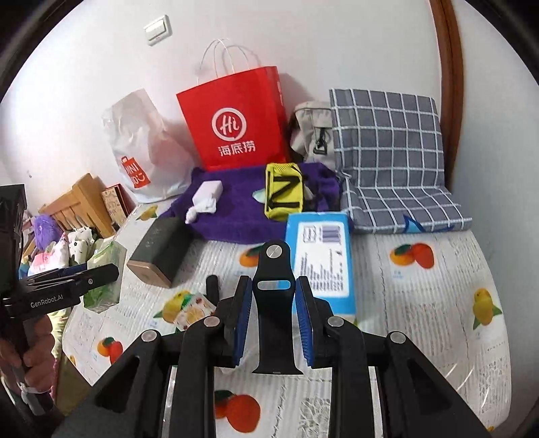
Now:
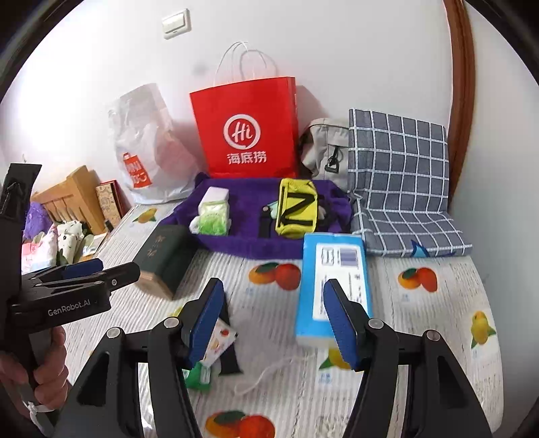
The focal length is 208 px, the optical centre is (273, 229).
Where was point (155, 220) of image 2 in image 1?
[156, 216]
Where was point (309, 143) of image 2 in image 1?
[297, 127]
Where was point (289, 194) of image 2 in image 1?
[275, 178]
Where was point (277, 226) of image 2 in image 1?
[266, 211]
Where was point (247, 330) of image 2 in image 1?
hidden
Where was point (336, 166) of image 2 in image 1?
[324, 147]
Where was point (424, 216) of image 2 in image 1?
[419, 191]
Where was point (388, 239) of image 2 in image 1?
[378, 215]
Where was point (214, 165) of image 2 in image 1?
[207, 158]
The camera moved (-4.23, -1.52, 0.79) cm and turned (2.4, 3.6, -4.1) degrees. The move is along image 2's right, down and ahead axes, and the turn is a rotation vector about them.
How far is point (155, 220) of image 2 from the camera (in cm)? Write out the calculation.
Same point in image 1: (156, 216)
Lens distortion: too large to triangulate
Depth ≈ 46.7 cm
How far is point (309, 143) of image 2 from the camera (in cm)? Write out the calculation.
Same point in image 1: (297, 127)
Lens distortion: too large to triangulate
Depth ≈ 47.6 cm
